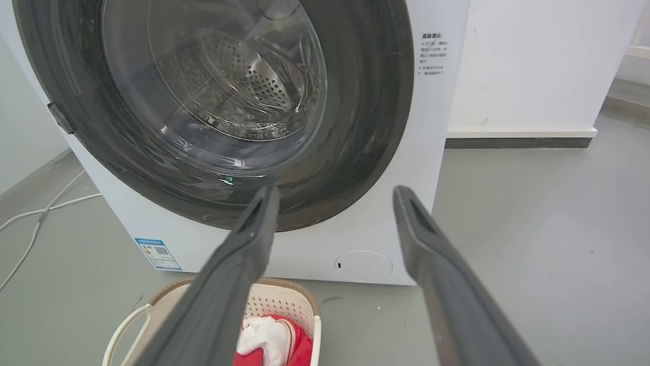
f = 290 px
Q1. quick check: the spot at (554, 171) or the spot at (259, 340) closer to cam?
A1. The spot at (259, 340)

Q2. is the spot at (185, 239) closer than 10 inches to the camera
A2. No

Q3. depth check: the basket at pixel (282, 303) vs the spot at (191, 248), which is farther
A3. The spot at (191, 248)

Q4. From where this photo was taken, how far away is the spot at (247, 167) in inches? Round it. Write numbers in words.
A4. Eighteen inches

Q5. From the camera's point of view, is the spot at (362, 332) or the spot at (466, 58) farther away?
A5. The spot at (466, 58)

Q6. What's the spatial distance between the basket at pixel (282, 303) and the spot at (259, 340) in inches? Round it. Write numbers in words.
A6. Three inches

